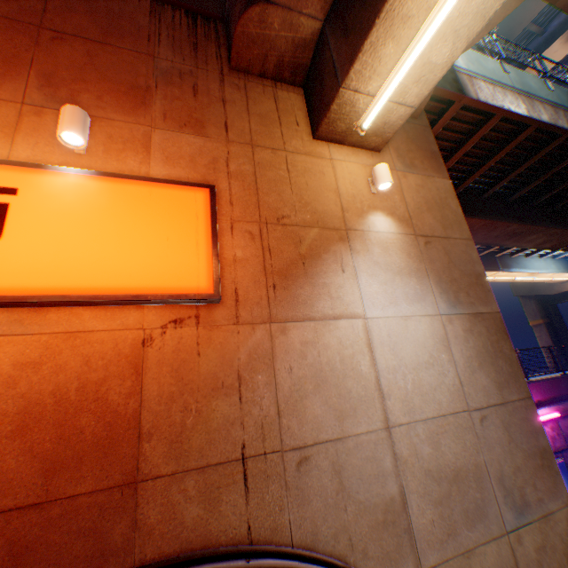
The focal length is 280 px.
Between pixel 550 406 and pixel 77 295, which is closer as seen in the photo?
pixel 77 295

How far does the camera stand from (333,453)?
11.2 feet

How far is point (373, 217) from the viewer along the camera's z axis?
16.6 feet

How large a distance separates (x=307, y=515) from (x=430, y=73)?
20.3 ft

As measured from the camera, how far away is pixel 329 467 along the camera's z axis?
3357mm

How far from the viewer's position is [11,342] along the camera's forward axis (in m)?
2.78

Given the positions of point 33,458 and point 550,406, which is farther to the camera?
point 550,406

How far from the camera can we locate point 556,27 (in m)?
20.5

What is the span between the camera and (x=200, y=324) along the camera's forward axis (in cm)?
344

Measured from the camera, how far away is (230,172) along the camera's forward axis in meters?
4.38

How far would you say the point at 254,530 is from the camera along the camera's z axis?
114 inches

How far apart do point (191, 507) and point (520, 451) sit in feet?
15.8

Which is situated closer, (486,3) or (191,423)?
(191,423)

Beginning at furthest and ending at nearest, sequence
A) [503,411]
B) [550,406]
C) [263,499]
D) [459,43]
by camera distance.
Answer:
[550,406], [503,411], [459,43], [263,499]

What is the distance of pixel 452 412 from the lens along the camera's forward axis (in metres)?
4.19

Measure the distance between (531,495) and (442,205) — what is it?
5.04 m

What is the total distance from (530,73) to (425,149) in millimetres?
26945

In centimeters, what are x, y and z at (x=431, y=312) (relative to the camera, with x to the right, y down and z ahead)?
(247, 48, 475)

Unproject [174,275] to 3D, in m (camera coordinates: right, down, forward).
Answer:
(-1.29, -0.10, 3.34)

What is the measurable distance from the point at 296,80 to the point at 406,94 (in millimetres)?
2149

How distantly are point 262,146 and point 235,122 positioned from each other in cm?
61

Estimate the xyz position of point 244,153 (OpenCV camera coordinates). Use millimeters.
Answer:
(-640, -2107, 4602)

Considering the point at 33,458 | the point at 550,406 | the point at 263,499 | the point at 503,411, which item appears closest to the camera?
the point at 33,458
